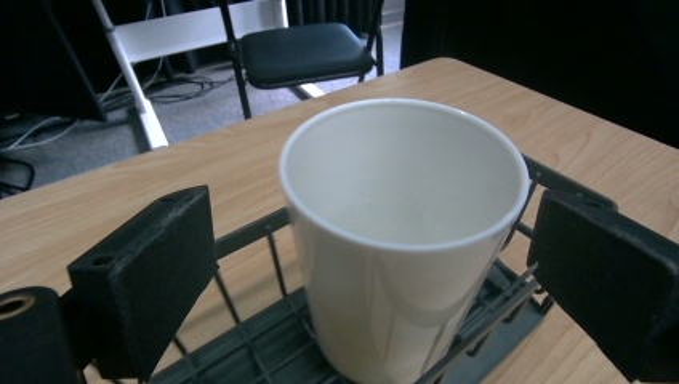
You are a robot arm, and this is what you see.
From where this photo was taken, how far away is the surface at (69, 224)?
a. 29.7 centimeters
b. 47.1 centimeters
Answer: a
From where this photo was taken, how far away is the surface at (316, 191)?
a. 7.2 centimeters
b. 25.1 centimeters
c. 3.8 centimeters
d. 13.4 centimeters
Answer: d
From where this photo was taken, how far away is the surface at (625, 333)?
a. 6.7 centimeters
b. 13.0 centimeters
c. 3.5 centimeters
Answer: a
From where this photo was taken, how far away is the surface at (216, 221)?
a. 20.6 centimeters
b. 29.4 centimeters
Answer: b
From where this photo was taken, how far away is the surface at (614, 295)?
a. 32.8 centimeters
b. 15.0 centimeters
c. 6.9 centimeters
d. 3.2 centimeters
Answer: c
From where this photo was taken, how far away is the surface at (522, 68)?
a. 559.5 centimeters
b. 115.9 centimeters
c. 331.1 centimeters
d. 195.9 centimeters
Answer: b
